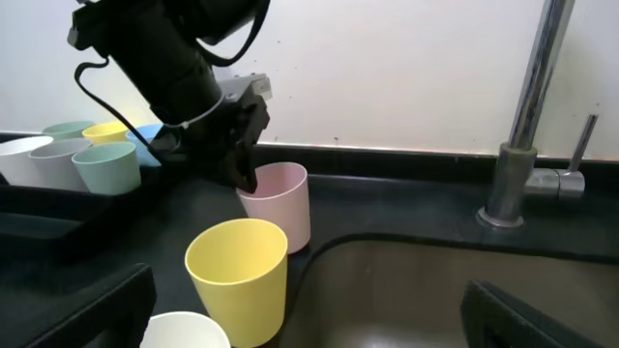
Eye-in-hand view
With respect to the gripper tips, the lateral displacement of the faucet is 9 in to the right.
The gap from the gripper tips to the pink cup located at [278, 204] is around 8 in.
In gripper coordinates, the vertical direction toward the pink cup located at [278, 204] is down.
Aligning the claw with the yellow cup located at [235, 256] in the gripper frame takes 3 in to the left and 5 in down.
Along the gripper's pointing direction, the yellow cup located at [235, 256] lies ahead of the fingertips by 6 in.
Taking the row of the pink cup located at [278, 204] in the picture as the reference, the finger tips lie below it.
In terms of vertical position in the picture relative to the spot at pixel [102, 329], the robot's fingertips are further up.
